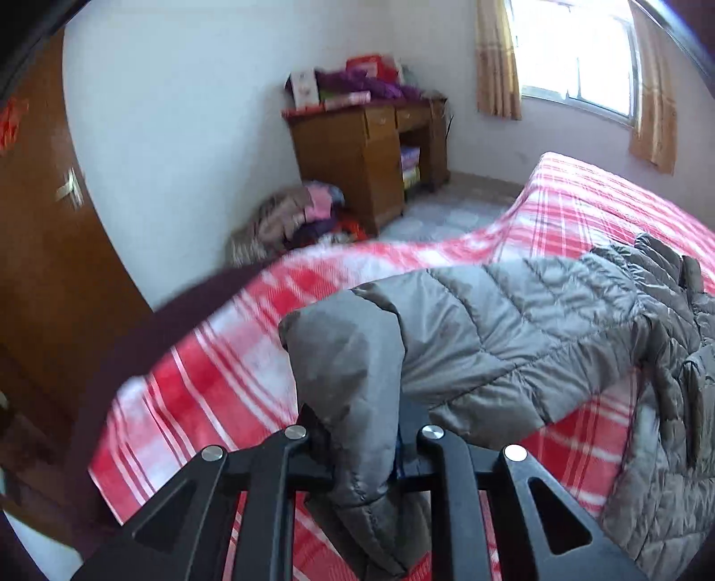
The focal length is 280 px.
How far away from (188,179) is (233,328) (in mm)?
1201

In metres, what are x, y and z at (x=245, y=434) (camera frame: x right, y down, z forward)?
(-0.095, 0.106, 0.202)

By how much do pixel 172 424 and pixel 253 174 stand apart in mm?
1451

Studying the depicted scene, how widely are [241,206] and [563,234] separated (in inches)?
57.20

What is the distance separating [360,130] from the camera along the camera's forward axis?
44.26 inches

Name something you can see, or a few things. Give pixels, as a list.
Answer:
- wooden door (48, 250)

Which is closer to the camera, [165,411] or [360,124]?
[165,411]

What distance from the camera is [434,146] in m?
1.676

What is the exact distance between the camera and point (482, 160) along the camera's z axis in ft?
5.806

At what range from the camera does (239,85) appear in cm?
97.9

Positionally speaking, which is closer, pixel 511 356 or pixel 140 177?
pixel 511 356

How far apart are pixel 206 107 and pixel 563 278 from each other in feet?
4.939

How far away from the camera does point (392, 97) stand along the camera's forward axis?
45.37 inches

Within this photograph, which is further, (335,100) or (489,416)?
(335,100)

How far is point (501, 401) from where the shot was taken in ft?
0.458

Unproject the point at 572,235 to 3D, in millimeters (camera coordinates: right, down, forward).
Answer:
(370, -125, 356)

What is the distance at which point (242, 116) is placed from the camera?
109.4cm

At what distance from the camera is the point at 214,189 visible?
1.170 metres
